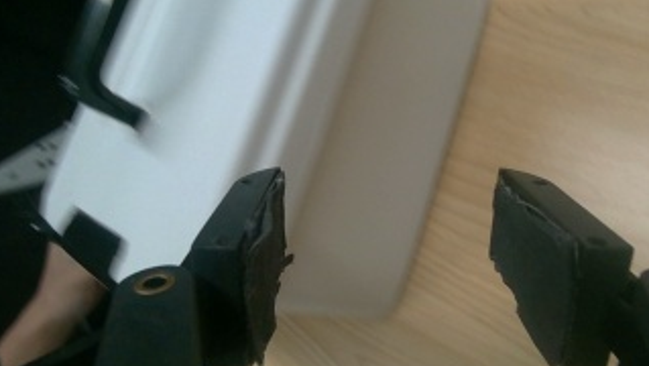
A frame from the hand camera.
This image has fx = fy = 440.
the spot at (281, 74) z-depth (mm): 163
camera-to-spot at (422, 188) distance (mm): 251
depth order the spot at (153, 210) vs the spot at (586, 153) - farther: spot at (586, 153)
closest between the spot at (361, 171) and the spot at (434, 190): spot at (361, 171)
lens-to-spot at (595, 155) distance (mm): 210
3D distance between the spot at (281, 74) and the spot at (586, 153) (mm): 157
